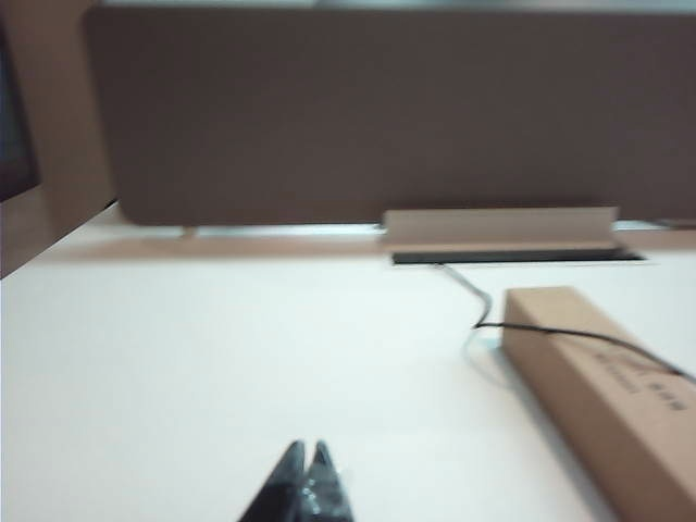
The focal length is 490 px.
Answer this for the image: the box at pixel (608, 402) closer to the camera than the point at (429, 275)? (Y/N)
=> Y
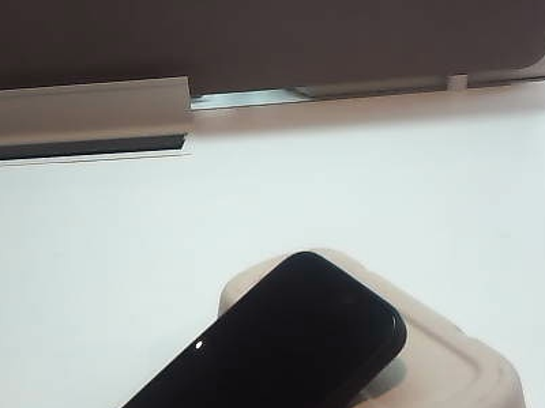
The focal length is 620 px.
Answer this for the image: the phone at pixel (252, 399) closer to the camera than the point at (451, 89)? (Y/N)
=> Y
